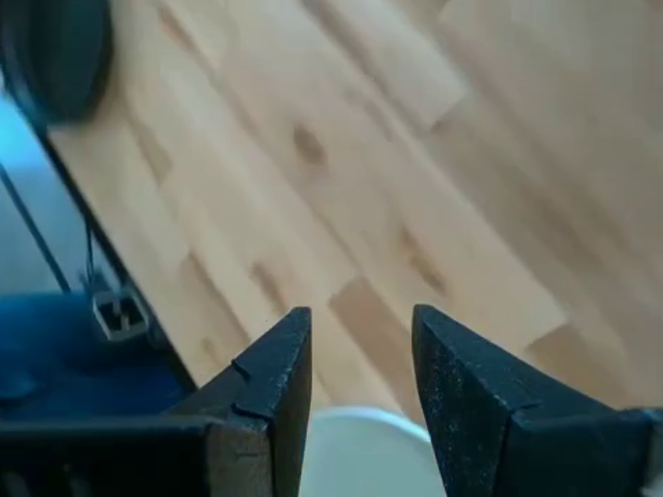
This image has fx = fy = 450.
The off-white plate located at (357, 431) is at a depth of 13.2 inches.
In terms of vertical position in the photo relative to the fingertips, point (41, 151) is further up.
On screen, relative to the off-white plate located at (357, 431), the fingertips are higher.
